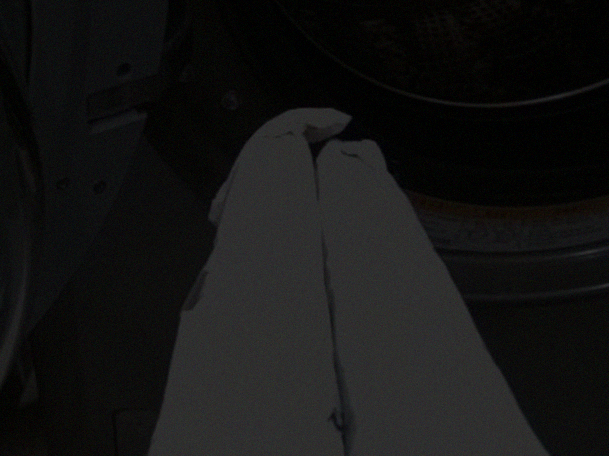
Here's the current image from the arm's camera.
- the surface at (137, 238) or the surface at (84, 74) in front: The surface at (84, 74).
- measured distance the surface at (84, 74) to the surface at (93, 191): 71 mm.
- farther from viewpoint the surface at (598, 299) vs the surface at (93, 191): The surface at (598, 299).
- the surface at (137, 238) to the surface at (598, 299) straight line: 334 mm.
